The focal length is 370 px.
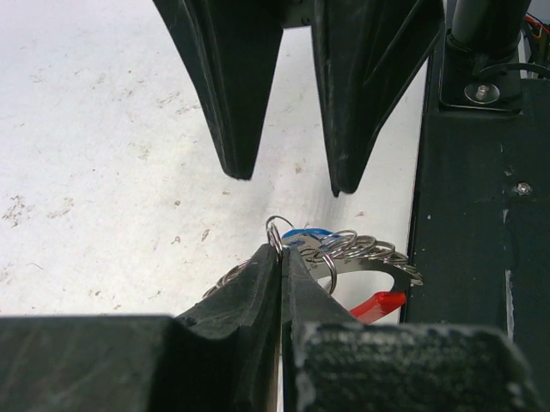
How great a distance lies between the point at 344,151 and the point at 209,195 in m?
0.21

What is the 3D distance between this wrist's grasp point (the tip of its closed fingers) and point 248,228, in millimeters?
152

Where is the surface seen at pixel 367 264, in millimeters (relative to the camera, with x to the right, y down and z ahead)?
(41, 26, 162)

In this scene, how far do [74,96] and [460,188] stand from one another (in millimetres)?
426

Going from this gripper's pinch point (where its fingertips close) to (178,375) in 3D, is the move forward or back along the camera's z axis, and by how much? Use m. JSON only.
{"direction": "back", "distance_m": 0.109}

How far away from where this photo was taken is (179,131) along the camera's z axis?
1.238 ft

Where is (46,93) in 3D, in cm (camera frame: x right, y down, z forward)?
(-27.2, -13.4, 45.5)

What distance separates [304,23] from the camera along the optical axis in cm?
17.3

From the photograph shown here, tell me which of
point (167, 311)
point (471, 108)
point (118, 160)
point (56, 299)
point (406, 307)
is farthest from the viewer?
point (118, 160)

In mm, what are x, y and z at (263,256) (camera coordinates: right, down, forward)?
(-4, 17, 127)

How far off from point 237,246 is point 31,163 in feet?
0.82

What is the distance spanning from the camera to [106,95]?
433mm

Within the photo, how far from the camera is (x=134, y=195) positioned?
13.40 inches

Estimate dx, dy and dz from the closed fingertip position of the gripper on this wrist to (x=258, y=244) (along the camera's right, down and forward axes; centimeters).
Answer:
(-1.5, 1.1, 14.0)

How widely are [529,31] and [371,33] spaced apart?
0.38 m

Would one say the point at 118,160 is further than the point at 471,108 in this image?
Yes

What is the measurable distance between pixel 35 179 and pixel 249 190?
0.721 ft

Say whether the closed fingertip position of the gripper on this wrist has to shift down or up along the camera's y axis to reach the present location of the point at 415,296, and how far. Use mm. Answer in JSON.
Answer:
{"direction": "down", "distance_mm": 43}

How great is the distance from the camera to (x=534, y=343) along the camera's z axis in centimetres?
21.6

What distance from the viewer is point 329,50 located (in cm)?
11.4

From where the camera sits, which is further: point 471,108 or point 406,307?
point 471,108

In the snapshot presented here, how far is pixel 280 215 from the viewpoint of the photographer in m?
0.30

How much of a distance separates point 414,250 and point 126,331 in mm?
259

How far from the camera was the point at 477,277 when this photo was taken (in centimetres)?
24.5

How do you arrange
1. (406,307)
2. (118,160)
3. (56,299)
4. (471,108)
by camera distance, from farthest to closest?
(118,160), (471,108), (56,299), (406,307)

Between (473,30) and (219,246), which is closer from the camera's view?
(219,246)

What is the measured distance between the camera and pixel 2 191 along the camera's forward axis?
0.37 meters
